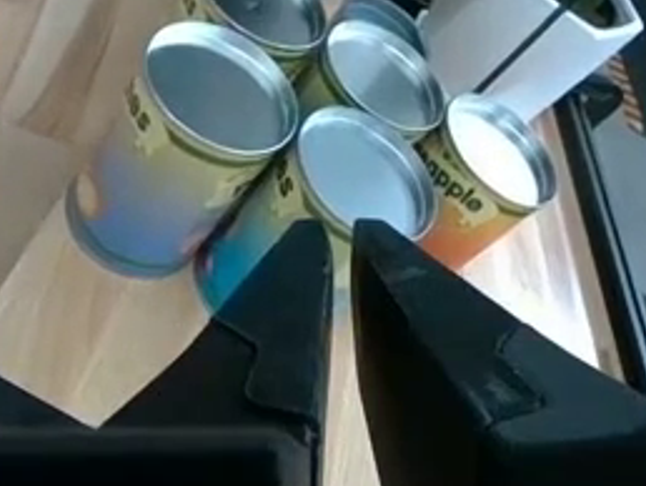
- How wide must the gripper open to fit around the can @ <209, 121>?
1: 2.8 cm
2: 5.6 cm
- 2
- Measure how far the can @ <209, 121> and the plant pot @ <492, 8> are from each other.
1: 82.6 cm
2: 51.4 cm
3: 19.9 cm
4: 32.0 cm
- 4
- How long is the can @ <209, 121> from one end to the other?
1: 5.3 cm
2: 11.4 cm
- 2
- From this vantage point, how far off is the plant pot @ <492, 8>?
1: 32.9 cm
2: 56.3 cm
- 2
